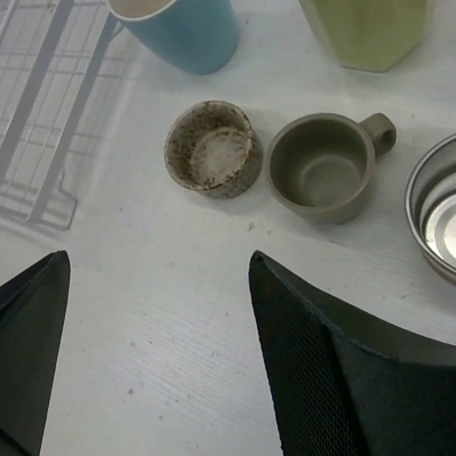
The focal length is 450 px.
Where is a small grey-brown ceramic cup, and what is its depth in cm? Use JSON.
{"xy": [320, 164], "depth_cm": 32.1}
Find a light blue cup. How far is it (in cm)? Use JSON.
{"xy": [168, 22], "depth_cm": 32.2}
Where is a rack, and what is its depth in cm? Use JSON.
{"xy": [16, 45], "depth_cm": 56.3}
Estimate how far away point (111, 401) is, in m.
0.359
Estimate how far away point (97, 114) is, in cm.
45.8
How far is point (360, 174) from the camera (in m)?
0.303
